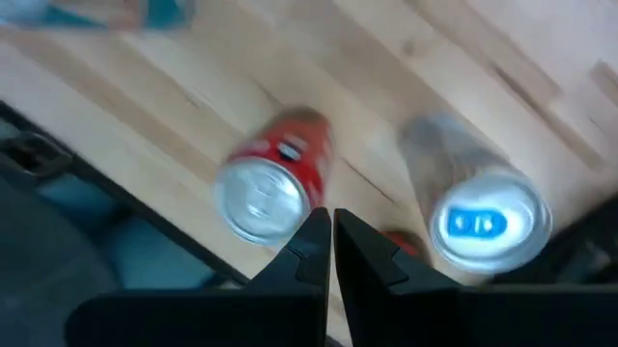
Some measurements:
[request] To bring the silver can at column 486, row 212 to the middle of the view, should the image content be dragged left or right? Return JSON.
[reply] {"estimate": "left"}
[request] Shove the slim can at column 273, row 173 toward the silver can at column 486, row 212: does it go left or right in this picture? Return JSON.
[reply] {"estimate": "right"}
